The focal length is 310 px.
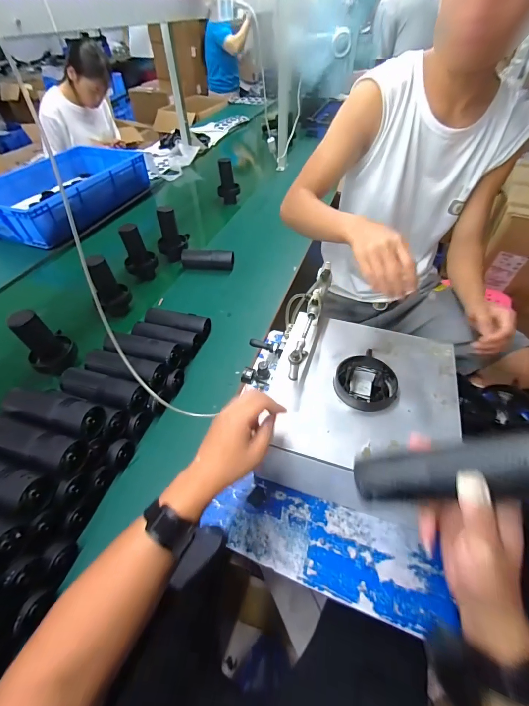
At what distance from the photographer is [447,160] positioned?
670mm

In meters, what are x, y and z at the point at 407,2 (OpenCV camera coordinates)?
(0.687, -1.684, 1.496)

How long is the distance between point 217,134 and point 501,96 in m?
2.013

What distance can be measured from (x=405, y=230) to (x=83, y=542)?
934 mm

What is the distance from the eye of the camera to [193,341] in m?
0.763

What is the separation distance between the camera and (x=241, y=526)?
1.753 feet

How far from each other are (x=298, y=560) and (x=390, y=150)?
2.626 feet

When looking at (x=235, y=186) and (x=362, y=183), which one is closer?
(x=362, y=183)

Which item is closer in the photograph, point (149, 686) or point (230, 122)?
point (149, 686)

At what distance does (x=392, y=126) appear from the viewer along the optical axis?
628mm

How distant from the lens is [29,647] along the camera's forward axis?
291mm

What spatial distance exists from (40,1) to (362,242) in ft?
1.986

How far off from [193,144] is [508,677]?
218.9cm

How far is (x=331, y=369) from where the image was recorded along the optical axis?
57.4 cm

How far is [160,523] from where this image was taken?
0.347 m

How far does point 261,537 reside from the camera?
1.719ft

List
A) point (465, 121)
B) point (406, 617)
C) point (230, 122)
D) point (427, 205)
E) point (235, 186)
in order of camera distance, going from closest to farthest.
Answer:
point (406, 617), point (465, 121), point (427, 205), point (235, 186), point (230, 122)

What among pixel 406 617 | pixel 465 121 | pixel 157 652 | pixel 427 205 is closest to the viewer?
pixel 406 617

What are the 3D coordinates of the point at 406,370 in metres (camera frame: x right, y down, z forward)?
(0.250, 0.031, 0.547)

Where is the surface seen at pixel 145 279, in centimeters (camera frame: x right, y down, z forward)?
(-38.3, -23.5, 100.2)

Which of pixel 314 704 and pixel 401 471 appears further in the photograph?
pixel 314 704

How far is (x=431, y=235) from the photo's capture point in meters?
0.795

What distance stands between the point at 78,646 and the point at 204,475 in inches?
7.28
